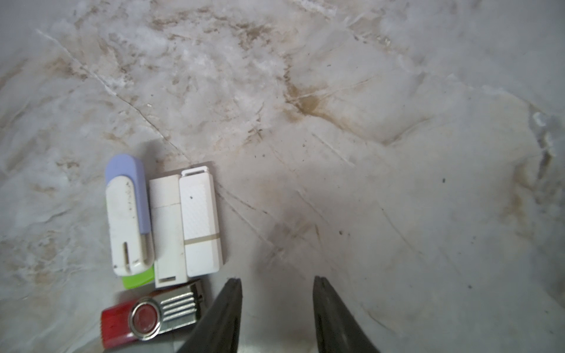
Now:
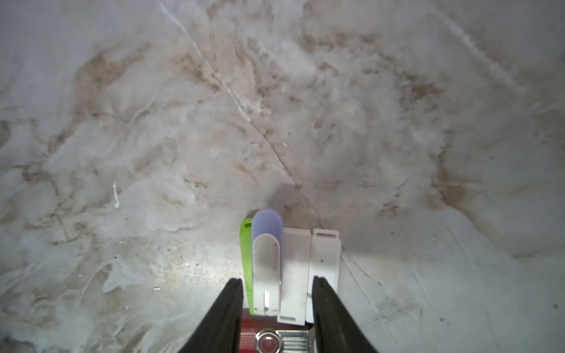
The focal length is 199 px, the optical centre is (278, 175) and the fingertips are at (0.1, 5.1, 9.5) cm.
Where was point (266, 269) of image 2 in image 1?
[122, 215]
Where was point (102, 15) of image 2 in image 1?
out of view
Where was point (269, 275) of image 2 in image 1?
[125, 221]
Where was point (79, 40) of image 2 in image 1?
out of view
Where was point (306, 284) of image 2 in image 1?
[181, 230]
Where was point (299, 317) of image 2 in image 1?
[179, 274]
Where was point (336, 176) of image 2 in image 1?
[199, 119]
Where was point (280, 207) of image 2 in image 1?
[152, 163]
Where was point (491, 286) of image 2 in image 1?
[375, 180]
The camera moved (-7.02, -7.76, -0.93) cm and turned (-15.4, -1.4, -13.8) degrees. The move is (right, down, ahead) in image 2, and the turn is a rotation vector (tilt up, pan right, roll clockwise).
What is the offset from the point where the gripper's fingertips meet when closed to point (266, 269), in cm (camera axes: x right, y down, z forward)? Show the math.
Match in image 1: (122, 215)
Lens distortion: small
Without the rotation = (122, 215) rotated by (15.4, 1.4, 13.8) degrees = (130, 124)
Disparity in y = 124 − 269 = -145 px
Pixels from centre = 124 − 175 = -51 px
Depth = (focal length × move down − pixels from centre × move ahead) / disparity = (199 × (-7.76) − (-51) × (-0.93)) / (-145) = (-1544.24 − 47.43) / (-145) = -1591.67 / (-145) = 11.0 cm
Right of the camera ≈ -0.6 cm
Down from the camera ≈ 4.9 cm
From the fingertips = (right, down, depth) − fingertips = (-0.6, 4.9, 11.0) − (0.1, 5.1, 9.5) = (-0.7, -0.2, 1.5) cm
Between the fingers? maybe
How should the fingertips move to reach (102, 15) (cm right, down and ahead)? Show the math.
Match in image 1: out of view, so can't triangulate
Estimated depth ≈ 12.7 cm
Right of the camera ≈ -11.3 cm
Down from the camera ≈ -9.6 cm
From the fingertips = (right, down, depth) − fingertips = (-11.3, -9.6, 12.7) − (0.1, 5.1, 9.5) = (-11.4, -14.7, 3.2) cm
Between the fingers? no
